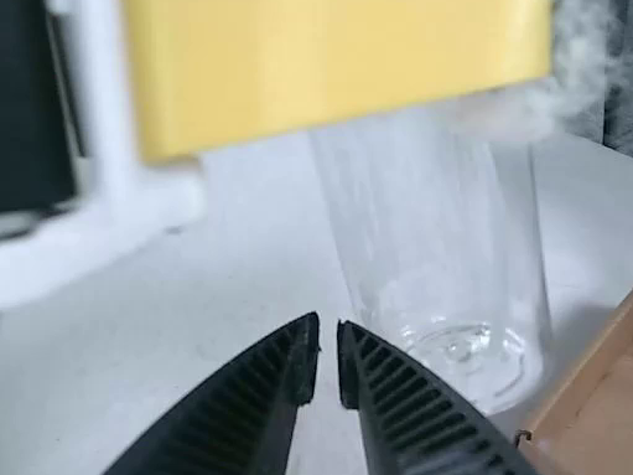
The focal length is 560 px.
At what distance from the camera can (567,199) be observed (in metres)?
0.421

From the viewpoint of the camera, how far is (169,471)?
8.6 cm

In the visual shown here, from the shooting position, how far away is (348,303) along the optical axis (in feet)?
1.175

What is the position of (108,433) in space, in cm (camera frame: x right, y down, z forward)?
(-10.7, 10.1, 29.2)

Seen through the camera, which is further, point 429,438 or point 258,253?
point 258,253

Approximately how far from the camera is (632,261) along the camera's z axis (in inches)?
14.64

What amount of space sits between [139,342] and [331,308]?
118 millimetres

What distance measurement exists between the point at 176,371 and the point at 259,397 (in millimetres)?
233

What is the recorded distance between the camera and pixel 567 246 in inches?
15.25

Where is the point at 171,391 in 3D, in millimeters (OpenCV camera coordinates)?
(-80, 85, 312)

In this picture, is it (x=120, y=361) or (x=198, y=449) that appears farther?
(x=120, y=361)

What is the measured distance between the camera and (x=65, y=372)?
32.7cm

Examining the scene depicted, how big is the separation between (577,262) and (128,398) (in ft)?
0.970

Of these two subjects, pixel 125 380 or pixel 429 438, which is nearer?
pixel 429 438

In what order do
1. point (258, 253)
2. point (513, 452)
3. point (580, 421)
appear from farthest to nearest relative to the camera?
point (258, 253) > point (580, 421) > point (513, 452)

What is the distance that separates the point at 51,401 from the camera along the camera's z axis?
0.311 meters

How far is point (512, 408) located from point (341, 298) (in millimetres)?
123

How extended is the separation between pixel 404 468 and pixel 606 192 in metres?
0.396

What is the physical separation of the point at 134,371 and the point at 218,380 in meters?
0.238

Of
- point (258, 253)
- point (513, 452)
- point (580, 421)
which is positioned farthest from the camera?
point (258, 253)

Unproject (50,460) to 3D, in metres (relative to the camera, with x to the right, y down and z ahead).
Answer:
(-0.131, 0.110, 0.281)

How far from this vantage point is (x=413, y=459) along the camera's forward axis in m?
0.089

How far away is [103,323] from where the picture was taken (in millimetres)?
357
